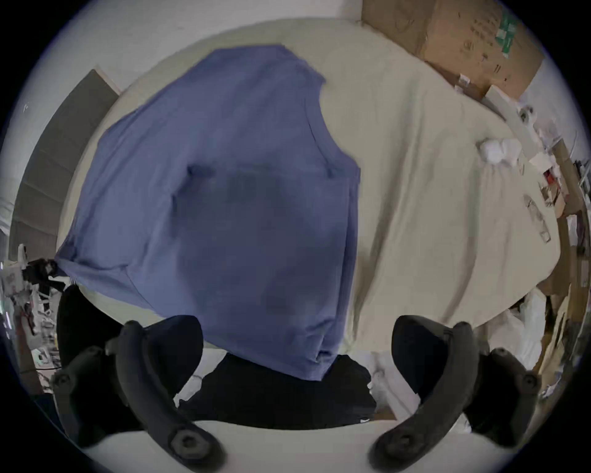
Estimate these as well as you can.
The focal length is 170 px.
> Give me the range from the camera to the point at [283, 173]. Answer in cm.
15.7 cm.
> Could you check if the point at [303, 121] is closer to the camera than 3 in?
No.
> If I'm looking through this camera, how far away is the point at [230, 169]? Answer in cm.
19.7 cm.
